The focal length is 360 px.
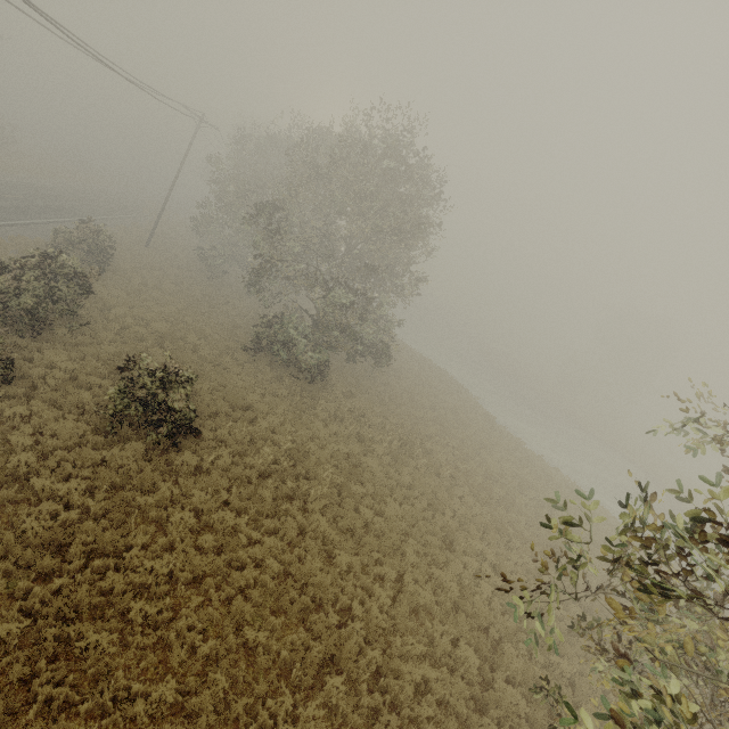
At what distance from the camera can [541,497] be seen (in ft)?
70.9

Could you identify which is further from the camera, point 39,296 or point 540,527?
point 540,527

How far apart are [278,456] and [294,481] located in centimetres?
182

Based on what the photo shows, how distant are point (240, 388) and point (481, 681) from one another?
1393 cm

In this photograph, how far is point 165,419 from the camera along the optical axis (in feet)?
37.5

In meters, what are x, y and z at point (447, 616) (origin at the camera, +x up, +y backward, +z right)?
(-7.73, -11.17, 2.53)

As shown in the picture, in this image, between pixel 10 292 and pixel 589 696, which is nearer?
pixel 589 696

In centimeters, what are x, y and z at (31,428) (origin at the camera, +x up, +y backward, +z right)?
(-181, -1025, -937)

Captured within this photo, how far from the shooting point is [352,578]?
1066 centimetres

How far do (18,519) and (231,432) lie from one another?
650 cm

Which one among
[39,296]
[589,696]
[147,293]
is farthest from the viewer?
[147,293]

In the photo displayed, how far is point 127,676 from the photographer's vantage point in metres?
6.67

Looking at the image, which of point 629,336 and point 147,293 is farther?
point 629,336

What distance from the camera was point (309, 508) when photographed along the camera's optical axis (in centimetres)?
1223

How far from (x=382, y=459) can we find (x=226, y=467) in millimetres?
7427

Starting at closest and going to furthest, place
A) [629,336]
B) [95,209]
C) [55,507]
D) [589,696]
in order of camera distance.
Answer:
1. [55,507]
2. [589,696]
3. [95,209]
4. [629,336]

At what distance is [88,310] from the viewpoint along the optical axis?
17.9 m

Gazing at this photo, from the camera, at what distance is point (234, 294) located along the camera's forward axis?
30859mm

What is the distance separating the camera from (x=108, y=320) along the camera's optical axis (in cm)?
1806

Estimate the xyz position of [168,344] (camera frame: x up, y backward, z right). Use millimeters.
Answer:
(972, -17781, -9585)
